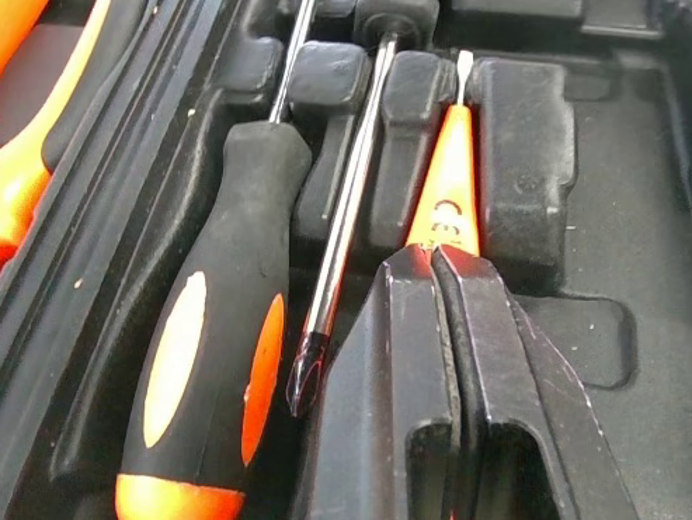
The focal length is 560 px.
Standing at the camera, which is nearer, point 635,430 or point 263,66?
point 635,430

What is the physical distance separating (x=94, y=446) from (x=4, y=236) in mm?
47

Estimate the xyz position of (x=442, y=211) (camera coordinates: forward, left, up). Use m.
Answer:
(0.114, -0.020, 0.010)

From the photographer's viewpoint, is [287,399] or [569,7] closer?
[287,399]

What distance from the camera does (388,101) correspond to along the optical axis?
0.121 meters

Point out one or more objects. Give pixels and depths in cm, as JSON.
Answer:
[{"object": "slim orange screwdriver", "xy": [444, 184], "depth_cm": 11.1}]

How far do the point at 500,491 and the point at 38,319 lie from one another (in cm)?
8.5

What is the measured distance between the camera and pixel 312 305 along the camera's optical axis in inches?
4.11

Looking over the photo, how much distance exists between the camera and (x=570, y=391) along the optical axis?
73 millimetres

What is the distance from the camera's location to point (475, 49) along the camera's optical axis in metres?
0.147

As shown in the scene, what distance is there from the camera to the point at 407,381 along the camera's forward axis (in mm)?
66

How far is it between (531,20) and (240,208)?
89 mm

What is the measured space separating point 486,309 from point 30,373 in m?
0.079

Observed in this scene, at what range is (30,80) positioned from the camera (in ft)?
0.465

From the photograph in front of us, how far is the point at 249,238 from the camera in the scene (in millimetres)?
109

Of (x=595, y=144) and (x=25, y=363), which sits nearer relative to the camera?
(x=25, y=363)

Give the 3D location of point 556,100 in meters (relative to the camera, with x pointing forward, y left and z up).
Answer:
(0.115, -0.045, 0.034)

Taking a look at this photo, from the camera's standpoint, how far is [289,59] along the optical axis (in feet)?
0.446
